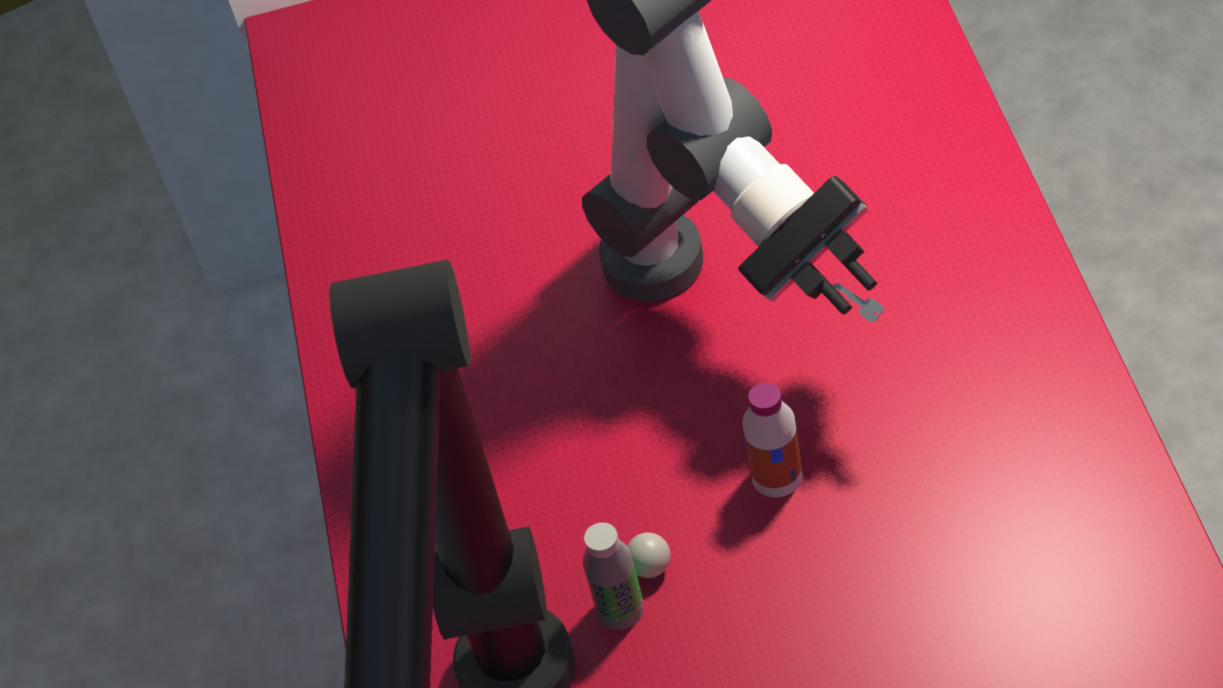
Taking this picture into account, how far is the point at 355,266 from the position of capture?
7.954ft

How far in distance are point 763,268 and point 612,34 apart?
0.859ft

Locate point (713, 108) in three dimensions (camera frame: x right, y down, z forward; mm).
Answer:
(95, -219, 2062)

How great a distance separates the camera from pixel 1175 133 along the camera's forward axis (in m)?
3.416

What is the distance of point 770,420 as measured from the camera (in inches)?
81.40

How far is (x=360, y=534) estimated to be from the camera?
1652 millimetres

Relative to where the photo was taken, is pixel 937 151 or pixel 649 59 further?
pixel 937 151

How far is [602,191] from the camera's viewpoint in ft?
7.354

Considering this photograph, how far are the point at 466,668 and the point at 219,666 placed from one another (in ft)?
3.642

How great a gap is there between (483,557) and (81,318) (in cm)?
180.9

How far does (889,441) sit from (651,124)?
388 mm

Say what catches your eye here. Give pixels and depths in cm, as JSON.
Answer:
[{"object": "ball", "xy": [649, 554], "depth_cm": 207.8}, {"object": "key", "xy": [866, 306], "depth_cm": 206.5}]

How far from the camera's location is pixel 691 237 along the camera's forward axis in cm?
233.0

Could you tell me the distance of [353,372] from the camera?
1.675 m

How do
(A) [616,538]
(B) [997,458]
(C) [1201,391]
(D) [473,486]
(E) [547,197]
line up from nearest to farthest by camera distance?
(D) [473,486], (A) [616,538], (B) [997,458], (E) [547,197], (C) [1201,391]

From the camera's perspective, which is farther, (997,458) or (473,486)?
(997,458)

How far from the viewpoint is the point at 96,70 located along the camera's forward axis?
3889 millimetres

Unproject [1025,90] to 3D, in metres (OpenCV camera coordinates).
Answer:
(0.659, -0.404, 3.522)
